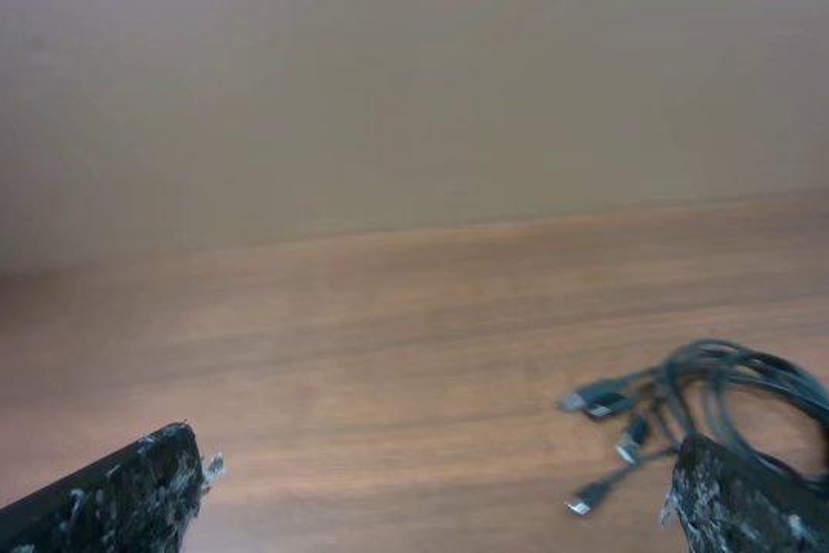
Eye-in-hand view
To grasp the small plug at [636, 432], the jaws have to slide right.
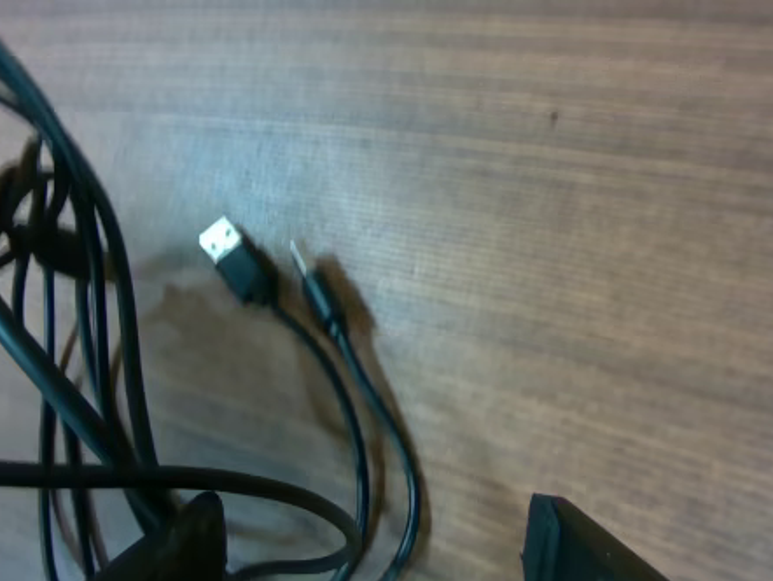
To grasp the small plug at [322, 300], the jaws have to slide left.
